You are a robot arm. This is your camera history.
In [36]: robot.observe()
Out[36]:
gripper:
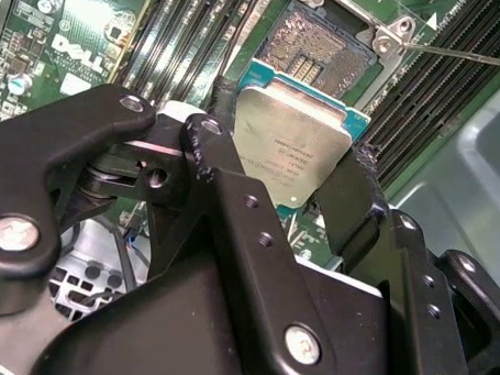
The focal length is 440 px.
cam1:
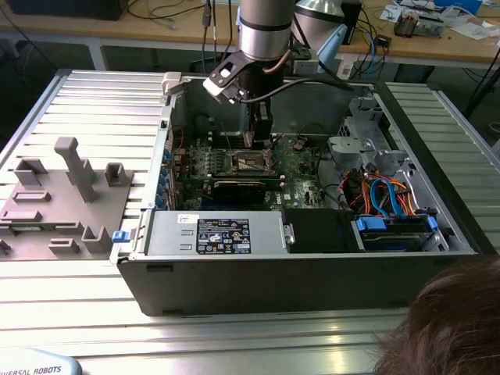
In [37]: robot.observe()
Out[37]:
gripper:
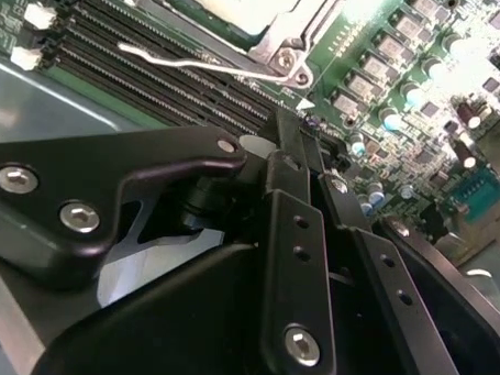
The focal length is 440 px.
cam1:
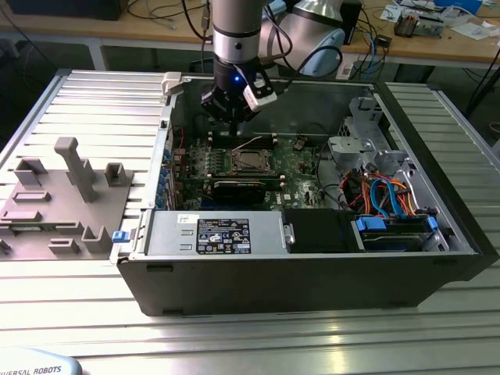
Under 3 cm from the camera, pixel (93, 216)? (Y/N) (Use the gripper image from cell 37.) N.
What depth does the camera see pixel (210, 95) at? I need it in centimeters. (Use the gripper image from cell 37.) The distance from the camera to pixel (210, 95) is 20.0 cm.
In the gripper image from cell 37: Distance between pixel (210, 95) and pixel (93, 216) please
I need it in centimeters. In the real scene, pixel (210, 95) and pixel (93, 216) are separated by 13.6 cm, point to point.
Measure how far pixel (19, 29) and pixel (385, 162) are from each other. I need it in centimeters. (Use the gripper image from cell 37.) Pixel (385, 162) lies at a distance from pixel (19, 29) of about 18.2 cm.
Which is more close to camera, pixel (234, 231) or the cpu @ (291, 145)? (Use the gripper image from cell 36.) For pixel (234, 231) versus the cpu @ (291, 145), closer to the camera is pixel (234, 231).
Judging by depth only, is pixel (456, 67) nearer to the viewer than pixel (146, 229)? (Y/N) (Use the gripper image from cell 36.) Y.
